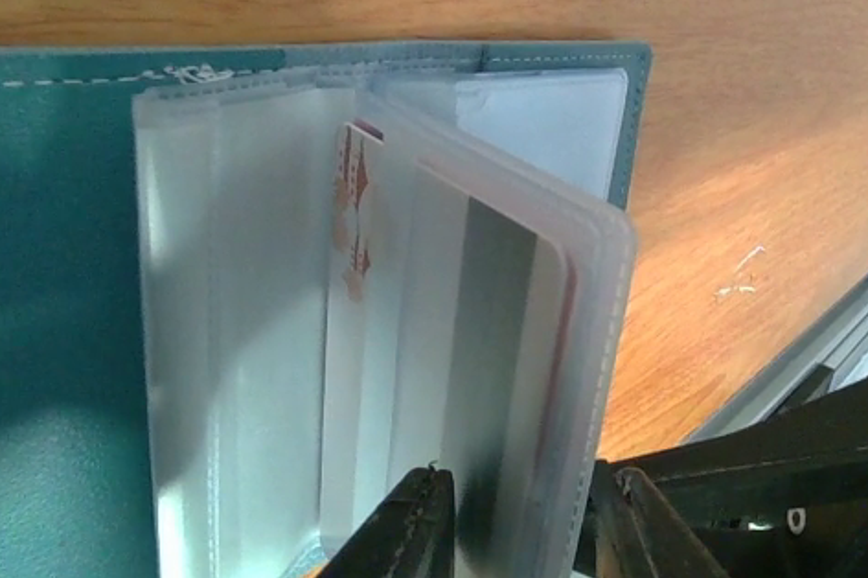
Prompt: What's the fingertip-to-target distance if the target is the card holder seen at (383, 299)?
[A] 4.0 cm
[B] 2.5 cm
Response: A

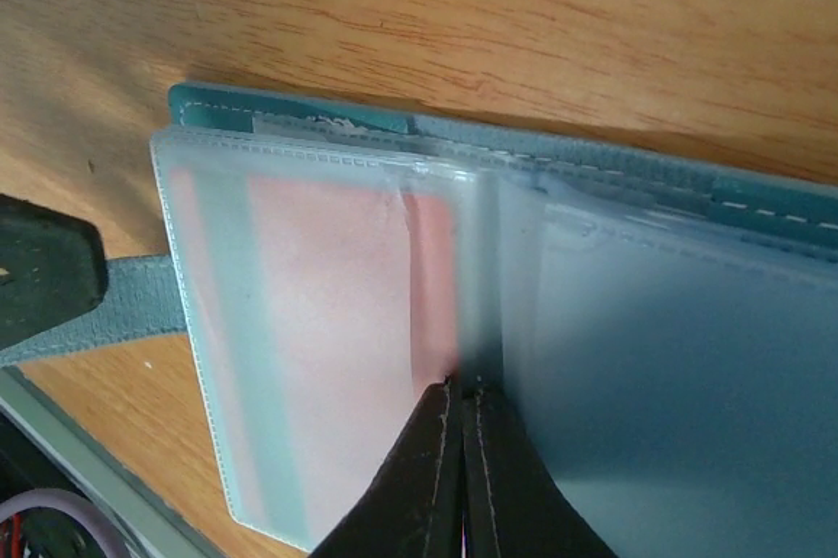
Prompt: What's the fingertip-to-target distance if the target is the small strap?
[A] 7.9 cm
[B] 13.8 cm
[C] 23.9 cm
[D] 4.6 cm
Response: A

